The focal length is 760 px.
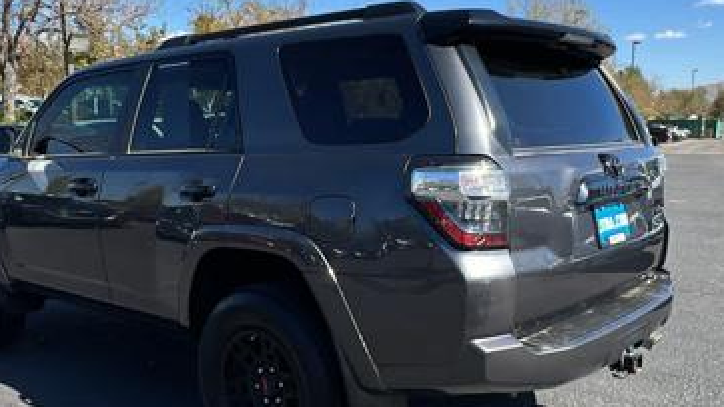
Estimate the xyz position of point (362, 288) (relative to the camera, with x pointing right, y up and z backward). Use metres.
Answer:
(0.00, -0.31, -2.79)

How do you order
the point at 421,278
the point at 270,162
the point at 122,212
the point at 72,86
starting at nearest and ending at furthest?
1. the point at 421,278
2. the point at 270,162
3. the point at 122,212
4. the point at 72,86

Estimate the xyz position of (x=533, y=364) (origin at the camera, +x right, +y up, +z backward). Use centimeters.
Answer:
(61, -57, -270)

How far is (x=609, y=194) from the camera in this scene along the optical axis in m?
3.21

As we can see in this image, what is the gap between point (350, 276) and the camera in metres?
2.81

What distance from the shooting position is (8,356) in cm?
517

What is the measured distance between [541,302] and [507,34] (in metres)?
1.06

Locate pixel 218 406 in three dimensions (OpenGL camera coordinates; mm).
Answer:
(-651, -918, -3429)

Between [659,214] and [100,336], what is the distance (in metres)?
3.96

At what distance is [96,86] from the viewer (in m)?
4.41

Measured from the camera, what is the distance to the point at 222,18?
1142 inches

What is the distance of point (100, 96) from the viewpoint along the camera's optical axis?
4322 mm

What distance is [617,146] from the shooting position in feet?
11.6

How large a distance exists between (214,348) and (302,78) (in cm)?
125

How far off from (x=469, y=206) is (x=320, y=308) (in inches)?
29.0

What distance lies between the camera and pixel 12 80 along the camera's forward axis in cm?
2129

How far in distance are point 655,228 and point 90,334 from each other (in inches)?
159

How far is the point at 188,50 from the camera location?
12.5 feet

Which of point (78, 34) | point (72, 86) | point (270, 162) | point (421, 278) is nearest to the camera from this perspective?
point (421, 278)

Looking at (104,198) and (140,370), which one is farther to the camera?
(140,370)

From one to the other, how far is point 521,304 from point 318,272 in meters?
0.76

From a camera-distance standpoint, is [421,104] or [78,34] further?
[78,34]

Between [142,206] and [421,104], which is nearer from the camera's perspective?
[421,104]
